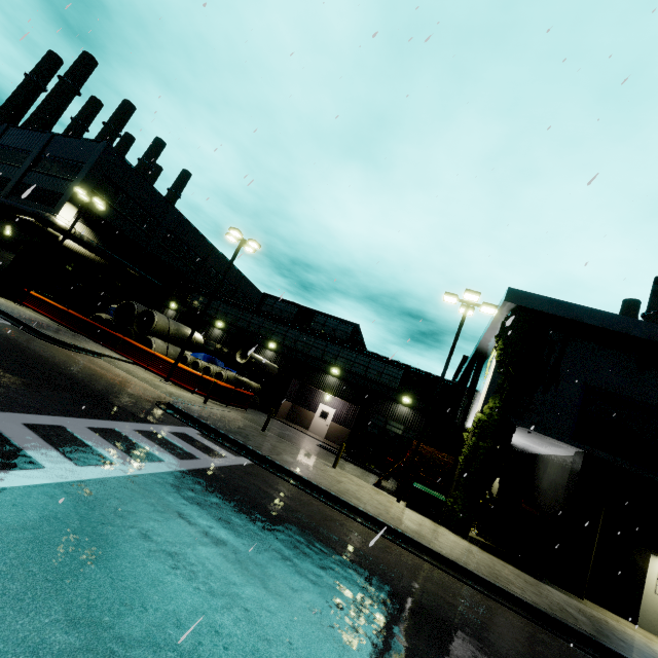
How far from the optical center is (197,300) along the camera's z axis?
107 feet

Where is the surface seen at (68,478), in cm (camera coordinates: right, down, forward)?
(-427, 245, 539)

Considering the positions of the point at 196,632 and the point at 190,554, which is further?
the point at 190,554

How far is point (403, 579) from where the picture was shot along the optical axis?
288 inches

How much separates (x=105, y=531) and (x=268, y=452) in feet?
26.9

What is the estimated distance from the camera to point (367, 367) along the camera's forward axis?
85.4 feet

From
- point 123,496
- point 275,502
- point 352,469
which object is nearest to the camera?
point 123,496

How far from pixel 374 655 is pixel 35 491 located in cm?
526

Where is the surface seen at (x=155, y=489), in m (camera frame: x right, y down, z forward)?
(-3.33, 3.09, 6.32)

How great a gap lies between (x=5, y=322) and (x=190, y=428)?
12.6 metres

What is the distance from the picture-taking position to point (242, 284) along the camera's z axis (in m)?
50.0

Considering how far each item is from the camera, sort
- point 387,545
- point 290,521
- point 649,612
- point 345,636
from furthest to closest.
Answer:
point 649,612 > point 387,545 > point 290,521 > point 345,636

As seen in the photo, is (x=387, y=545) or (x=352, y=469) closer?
(x=387, y=545)

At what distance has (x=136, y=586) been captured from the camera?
383 cm

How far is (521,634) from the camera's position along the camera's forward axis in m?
7.20

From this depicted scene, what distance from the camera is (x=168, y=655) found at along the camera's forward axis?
10.4ft

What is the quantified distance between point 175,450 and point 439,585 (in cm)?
747

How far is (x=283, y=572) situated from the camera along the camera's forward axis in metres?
5.48

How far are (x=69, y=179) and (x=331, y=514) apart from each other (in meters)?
34.2

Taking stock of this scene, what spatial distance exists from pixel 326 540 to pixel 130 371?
15.0 meters

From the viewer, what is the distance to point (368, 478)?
58.3 feet

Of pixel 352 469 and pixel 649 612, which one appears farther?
pixel 352 469

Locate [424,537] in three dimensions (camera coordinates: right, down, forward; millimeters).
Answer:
(3019, 6610, 10445)
